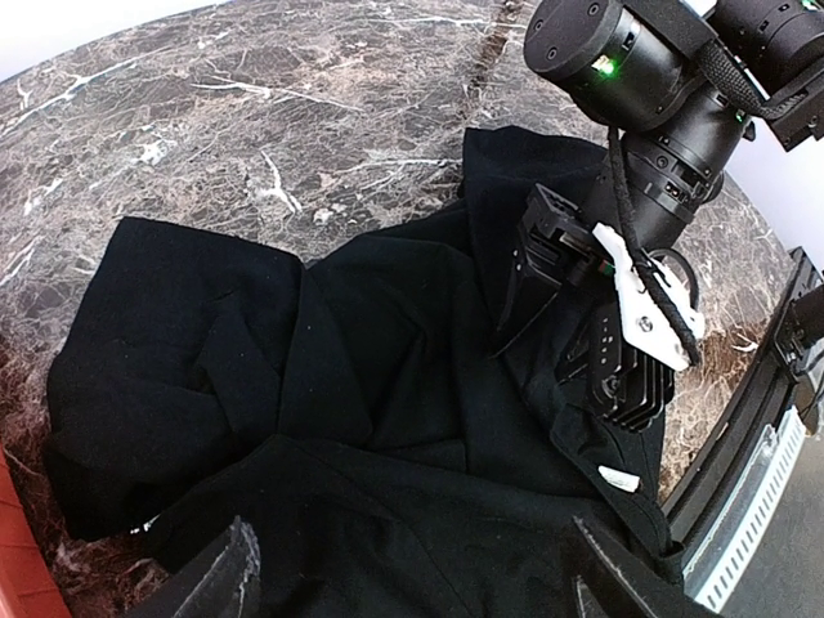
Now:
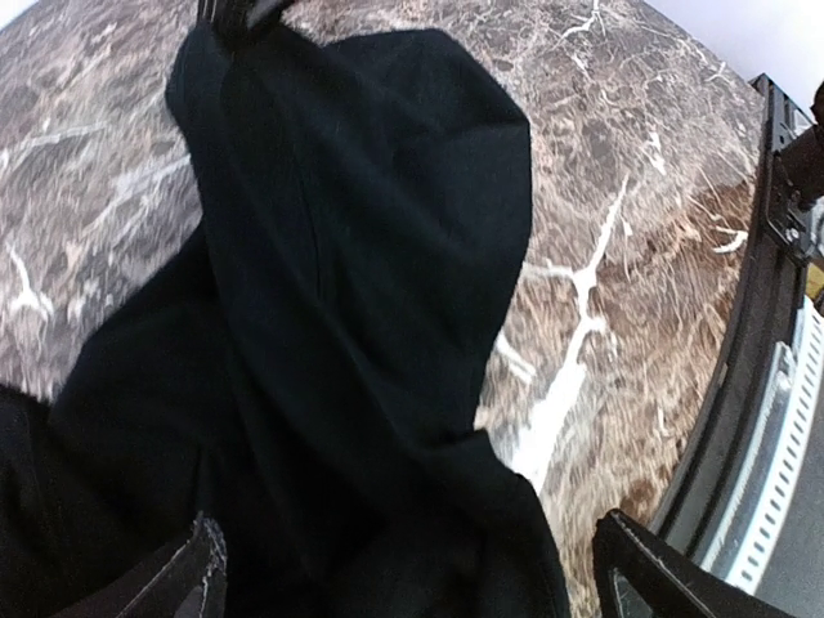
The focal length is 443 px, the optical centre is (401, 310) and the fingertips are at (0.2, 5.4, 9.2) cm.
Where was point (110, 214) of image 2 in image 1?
[361, 169]
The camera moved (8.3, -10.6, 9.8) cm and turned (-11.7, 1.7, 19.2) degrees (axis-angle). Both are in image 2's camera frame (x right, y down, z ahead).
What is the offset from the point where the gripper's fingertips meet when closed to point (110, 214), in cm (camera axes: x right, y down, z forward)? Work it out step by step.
Same point in image 1: (361, 169)
Lens distortion: too large to triangulate
Estimated depth ≈ 21.8 cm
Right of the camera ≈ -17.2 cm
Down from the camera ≈ -5.7 cm
From the fingertips = (right, down, depth) - fingertips = (-17.2, -5.7, 21.8) - (0.2, 5.4, 9.2) = (-17.4, -11.1, 12.6) cm
Is that point where the fingertips would close? no
